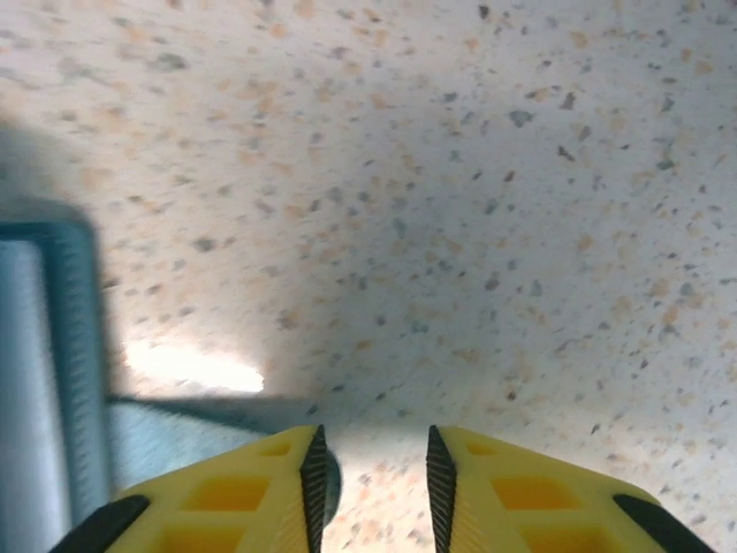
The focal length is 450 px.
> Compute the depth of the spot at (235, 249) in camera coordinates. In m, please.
The depth is 0.098 m.
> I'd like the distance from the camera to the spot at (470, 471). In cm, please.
6.9 cm, roughly.
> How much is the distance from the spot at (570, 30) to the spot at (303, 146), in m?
That's roughly 0.057 m.
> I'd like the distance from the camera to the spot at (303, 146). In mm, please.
It's about 93 mm away.
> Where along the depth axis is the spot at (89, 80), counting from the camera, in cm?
I'd estimate 9.0 cm.
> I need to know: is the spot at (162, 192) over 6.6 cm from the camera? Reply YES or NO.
YES
